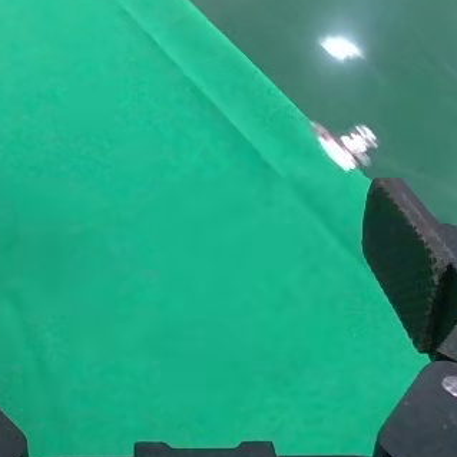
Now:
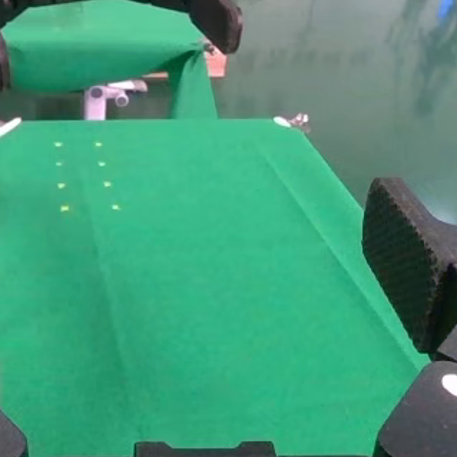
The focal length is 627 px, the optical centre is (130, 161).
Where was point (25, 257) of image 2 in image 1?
out of view
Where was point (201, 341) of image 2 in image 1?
[65, 200]
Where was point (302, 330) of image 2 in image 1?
[166, 164]
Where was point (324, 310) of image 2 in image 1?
[186, 140]
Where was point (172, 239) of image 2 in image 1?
[28, 107]
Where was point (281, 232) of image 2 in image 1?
[139, 73]
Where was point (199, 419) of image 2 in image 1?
[69, 275]
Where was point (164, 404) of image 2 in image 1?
[32, 270]
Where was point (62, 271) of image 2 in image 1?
out of view
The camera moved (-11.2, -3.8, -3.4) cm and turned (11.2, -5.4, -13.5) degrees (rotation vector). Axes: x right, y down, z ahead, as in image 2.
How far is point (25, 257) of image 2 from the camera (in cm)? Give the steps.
Match in image 1: out of view, so can't triangulate
Estimated depth ≈ 82.1 cm
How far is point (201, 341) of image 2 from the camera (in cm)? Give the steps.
Match in image 1: (65, 200)
Lens distortion: small
Without the rotation = (65, 200) rotated by (-11.2, 5.4, 13.5) degrees = (101, 315)
Disparity in x = 101 − 201 = -100 px
Pixels from centre = 101 − 130 = -29 px
Depth = (focal length × move right − pixels from centre × move ahead) ÷ disparity = (627 × (-11.2) − (-29) × (-3.4)) ÷ (-100) = (-7022.4 − 98.6) ÷ (-100) = -7121 ÷ (-100) = 71.2 cm
